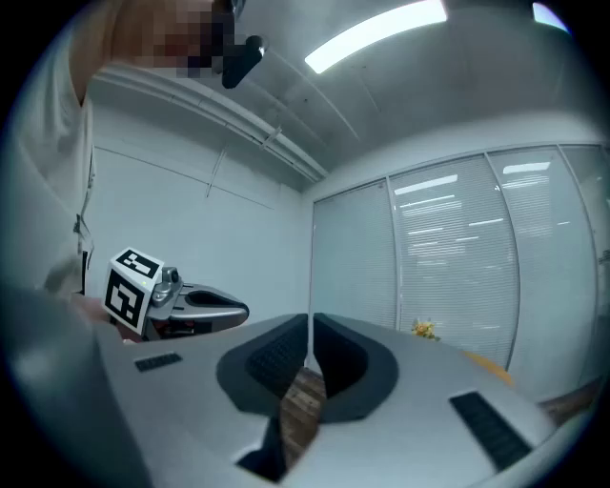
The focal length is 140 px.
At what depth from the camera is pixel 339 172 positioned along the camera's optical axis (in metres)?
1.894

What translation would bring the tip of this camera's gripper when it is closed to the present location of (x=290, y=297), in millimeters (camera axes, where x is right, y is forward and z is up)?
(-230, 1791, -689)

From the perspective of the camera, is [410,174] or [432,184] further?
[410,174]

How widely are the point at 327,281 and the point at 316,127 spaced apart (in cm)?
245.2

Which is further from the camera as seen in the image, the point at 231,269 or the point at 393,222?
the point at 231,269

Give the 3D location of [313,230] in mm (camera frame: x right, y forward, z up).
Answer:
(79, 2038, 195)

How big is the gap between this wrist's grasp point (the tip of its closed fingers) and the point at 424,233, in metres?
1.443

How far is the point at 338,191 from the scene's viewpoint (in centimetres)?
182.5

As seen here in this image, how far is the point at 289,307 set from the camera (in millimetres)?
1859

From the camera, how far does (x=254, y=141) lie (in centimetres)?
142.7

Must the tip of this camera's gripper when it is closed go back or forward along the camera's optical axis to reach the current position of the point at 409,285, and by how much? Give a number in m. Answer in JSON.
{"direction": "forward", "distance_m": 0.989}

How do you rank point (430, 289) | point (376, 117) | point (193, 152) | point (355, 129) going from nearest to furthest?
point (430, 289) < point (193, 152) < point (376, 117) < point (355, 129)

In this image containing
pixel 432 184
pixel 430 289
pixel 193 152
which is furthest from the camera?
pixel 193 152

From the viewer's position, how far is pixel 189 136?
3.850ft

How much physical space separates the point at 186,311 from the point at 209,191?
1673 millimetres

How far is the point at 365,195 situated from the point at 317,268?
1.070m

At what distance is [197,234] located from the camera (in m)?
1.239

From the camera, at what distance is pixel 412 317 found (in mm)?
1011

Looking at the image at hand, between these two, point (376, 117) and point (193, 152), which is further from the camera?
point (376, 117)

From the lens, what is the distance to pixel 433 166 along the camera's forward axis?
41.84 inches

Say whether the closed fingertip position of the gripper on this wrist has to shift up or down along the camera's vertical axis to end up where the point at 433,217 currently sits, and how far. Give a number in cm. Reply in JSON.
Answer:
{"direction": "up", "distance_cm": 28.7}

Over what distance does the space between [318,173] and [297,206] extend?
606 mm

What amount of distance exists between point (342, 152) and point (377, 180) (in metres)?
0.818

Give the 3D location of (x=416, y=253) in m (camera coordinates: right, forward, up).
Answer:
(0.975, 1.103, -0.082)

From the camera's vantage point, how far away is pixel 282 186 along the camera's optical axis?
2135 millimetres

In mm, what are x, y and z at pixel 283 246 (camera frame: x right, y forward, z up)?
(-331, 1968, -36)

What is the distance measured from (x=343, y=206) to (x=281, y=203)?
90.2 centimetres
